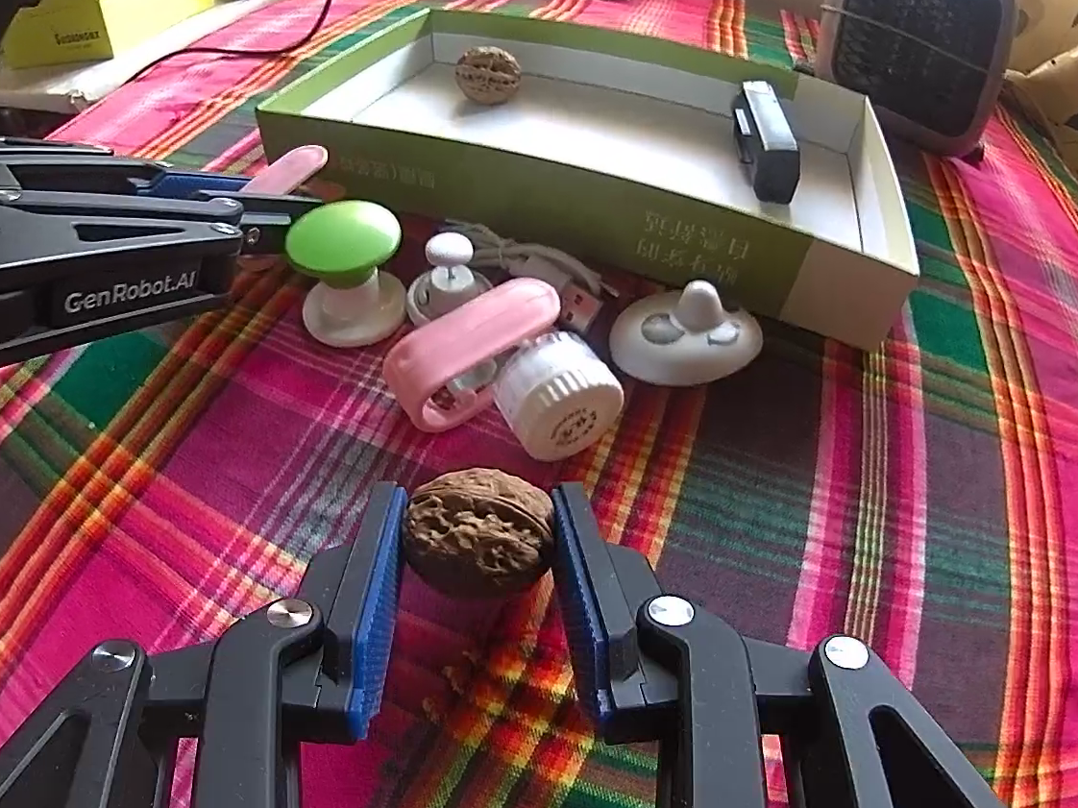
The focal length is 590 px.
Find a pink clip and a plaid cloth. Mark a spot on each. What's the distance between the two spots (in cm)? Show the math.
Pink clip: pixel (515, 311), depth: about 14.8 cm
Plaid cloth: pixel (174, 498), depth: about 14.1 cm
Offset in the image plane: about 10.3 cm
Depth offset = 14.8 - 14.1 = 0.7 cm
Total distance = sqrt(offset in the image plane^2 + depth offset^2) = sqrt(10.3^2 + 0.7^2) = 10.3 cm
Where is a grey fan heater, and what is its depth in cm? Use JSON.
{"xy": [916, 30], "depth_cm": 21.9}
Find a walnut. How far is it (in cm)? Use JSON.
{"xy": [477, 537], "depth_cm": 10.2}
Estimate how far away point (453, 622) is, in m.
0.119
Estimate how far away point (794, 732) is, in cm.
6.2
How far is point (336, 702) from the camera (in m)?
0.066
